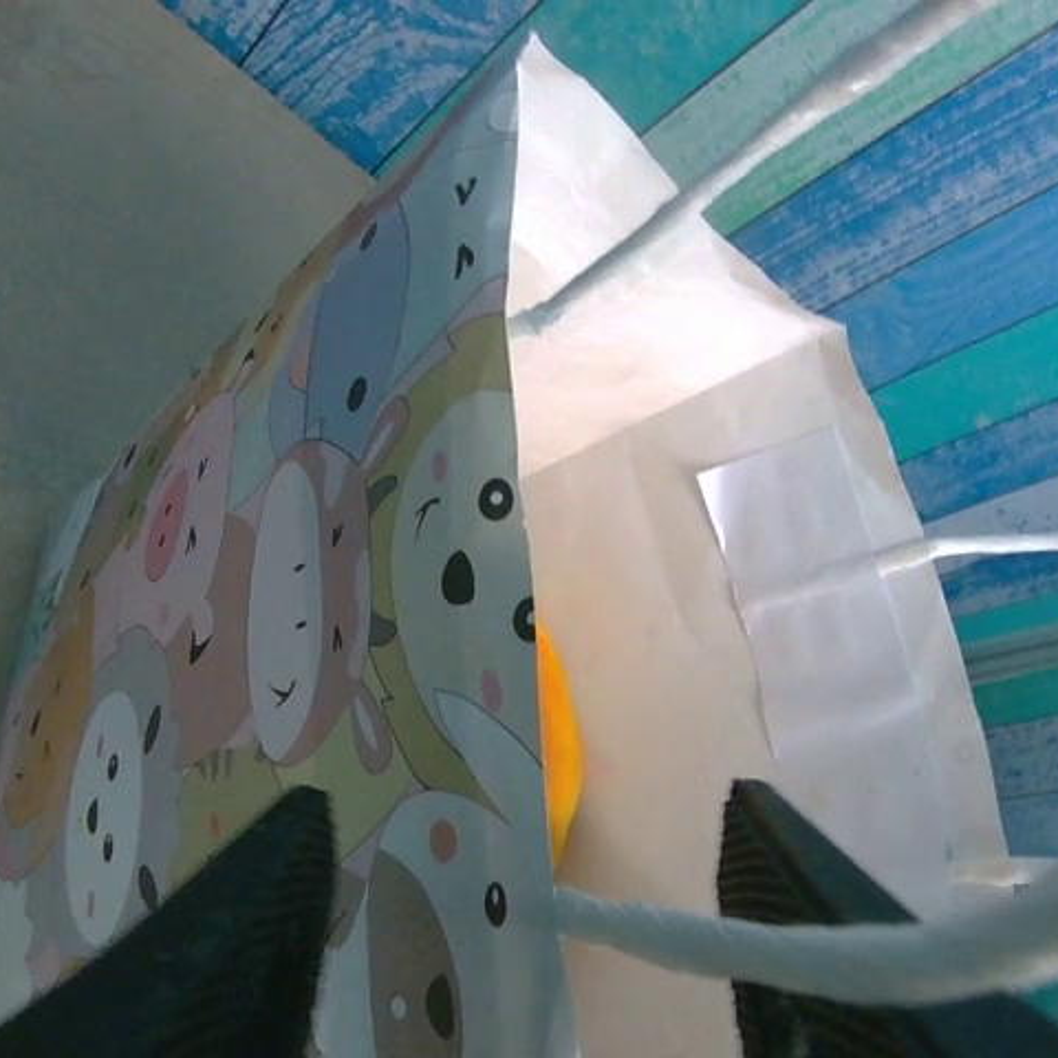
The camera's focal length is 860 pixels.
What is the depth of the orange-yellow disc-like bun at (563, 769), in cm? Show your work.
Physical size ≈ 5.7 cm
Opposite edges: (555, 645), (568, 837)
Size in pixels = √((568 − 555)² + (837 − 645)²) = 192 px
Depth = focal length × physical size ÷ size in pixels = 860 × 5.7 ÷ 192 = 25.5 cm
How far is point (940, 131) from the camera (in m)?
0.492
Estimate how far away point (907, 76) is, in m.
0.467
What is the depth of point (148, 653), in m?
0.189
